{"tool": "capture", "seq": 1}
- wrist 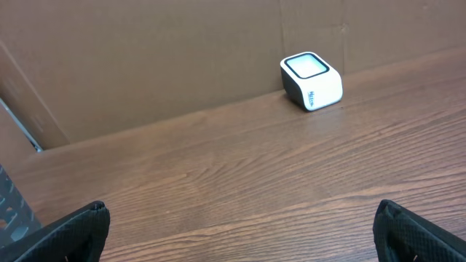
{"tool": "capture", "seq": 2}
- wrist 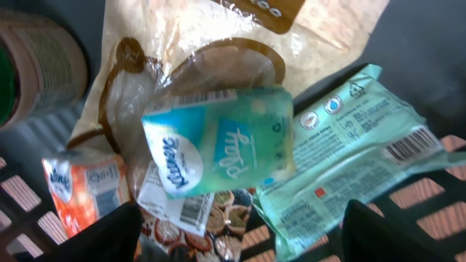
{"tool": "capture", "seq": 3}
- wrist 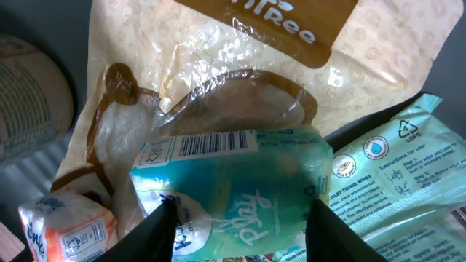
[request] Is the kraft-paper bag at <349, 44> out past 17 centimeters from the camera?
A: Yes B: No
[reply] B
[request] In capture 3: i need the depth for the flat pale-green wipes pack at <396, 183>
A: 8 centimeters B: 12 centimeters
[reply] B
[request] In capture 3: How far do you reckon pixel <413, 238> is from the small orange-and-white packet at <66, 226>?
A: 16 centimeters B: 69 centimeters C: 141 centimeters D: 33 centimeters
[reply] A
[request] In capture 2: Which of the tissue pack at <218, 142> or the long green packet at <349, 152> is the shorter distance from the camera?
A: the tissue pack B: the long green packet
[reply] A
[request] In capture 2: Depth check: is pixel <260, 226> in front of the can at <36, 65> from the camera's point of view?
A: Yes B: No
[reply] B
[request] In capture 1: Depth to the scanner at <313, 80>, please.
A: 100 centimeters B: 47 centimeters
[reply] B
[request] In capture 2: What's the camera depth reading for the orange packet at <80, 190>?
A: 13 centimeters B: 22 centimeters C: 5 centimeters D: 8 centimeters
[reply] A
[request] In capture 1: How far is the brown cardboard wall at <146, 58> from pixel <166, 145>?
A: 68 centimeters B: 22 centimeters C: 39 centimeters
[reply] B
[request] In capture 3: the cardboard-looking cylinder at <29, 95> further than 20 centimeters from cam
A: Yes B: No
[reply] B
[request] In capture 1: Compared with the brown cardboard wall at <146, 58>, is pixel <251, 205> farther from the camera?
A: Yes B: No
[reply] B
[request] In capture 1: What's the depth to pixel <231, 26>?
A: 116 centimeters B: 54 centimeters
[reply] B
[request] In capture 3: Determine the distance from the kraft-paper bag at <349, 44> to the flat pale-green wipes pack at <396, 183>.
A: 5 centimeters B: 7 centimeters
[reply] B
